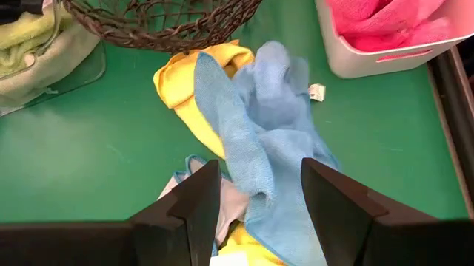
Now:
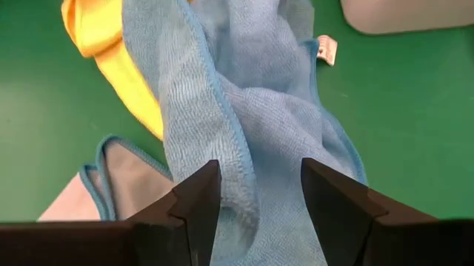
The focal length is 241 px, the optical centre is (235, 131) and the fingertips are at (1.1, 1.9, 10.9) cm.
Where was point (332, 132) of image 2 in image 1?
[319, 147]
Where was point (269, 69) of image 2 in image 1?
[280, 114]
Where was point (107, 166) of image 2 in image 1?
[190, 173]
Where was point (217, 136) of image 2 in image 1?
[254, 158]
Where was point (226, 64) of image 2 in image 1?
[255, 114]
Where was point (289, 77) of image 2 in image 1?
[293, 116]
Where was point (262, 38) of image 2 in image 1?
[275, 99]
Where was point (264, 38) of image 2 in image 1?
[276, 98]
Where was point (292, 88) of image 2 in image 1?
[296, 121]
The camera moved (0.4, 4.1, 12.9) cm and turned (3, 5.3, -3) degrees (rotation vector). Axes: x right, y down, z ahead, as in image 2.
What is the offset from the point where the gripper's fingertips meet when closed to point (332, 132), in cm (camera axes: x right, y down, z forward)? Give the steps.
Match in image 1: (319, 147)
Lens distortion: small
Without the rotation = (319, 147) rotated by (-3, -5.3, 3) degrees = (294, 163)
Parallax in x = 294 - 332 = -38 px
Pixels from centre = 294 - 235 = 59 px
Depth = (focal length × move right - pixels from centre × move ahead) / parallax = (241 × 0.4 - 59 × 12.9) / (-38) = (96.4 - 761.1) / (-38) = -664.7 / (-38) = 17.5 cm
Right of the camera = (x - centre x) × depth / focal length = (332 - 235) × 17.5 / 241 = 7.0 cm
Down from the camera = (y - centre y) × depth / focal length = (132 - 131) × 17.5 / 241 = 0.1 cm
Offset = (right, down, depth) - fingertips = (7.0, 0.1, 17.5) - (1.1, 1.9, 10.9) = (5.9, -1.8, 6.6) cm
Between the fingers? no
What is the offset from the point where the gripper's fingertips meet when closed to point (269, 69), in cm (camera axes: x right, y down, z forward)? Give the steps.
Match in image 1: (280, 114)
Lens distortion: small
Without the rotation = (280, 114) rotated by (-3, -5.3, 3) degrees = (258, 129)
Parallax in y = 129 - 69 = 60 px
Pixels from centre = 129 - 131 = -2 px
Depth = (focal length × move down - pixels from centre × move ahead) / parallax = (241 × 4.1 - (-2) × 12.9) / 60 = (988.1 - (-25.8)) / 60 = 1013.9 / 60 = 16.9 cm
Right of the camera = (x - centre x) × depth / focal length = (269 - 235) × 16.9 / 241 = 2.4 cm
Down from the camera = (y - centre y) × depth / focal length = (69 - 131) × 16.9 / 241 = -4.3 cm
Offset = (right, down, depth) - fingertips = (2.4, -4.3, 16.9) - (1.1, 1.9, 10.9) = (1.3, -6.2, 6.0) cm
Between the fingers? no
